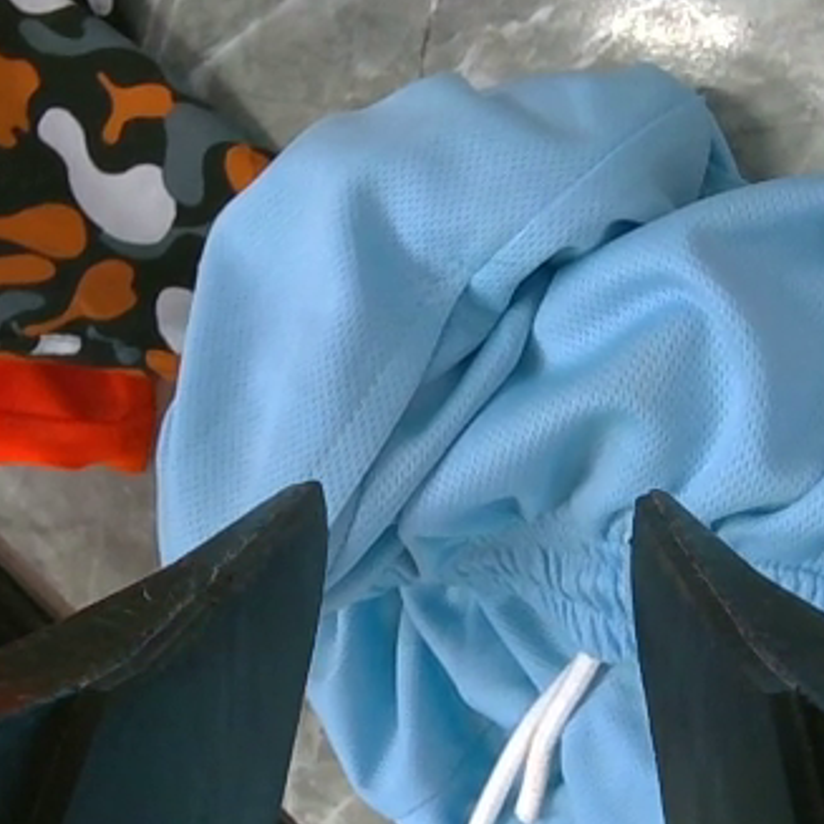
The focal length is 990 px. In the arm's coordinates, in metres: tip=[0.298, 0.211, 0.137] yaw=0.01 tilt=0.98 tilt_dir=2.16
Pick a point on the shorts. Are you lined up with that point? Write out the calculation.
Shorts: at (817, 366)
Spot straight below the gripper: (694, 450)
Error right in the image ≈ 0.019 m
Error up in the image ≈ 0.017 m
Image right, in the arm's axes = (cos(yaw), sin(yaw)) = (cos(0.01), sin(0.01)) = (1.000, 0.010)
Image up, in the arm's axes = (-sin(yaw), cos(yaw)) = (-0.010, 1.000)
Move = error right × image right + error up × image up = 0.019 × (1.000, 0.010) + 0.017 × (-0.010, 1.000) = (0.019, 0.017) m
New position = tip + move = (0.298, 0.211) + (0.019, 0.017) = (0.317, 0.228) m
Distance to move = √(0.019² + 0.017²) = 0.025 m
Lined up (within 0.02 m)? 0.025 ≥ 0.02, so no
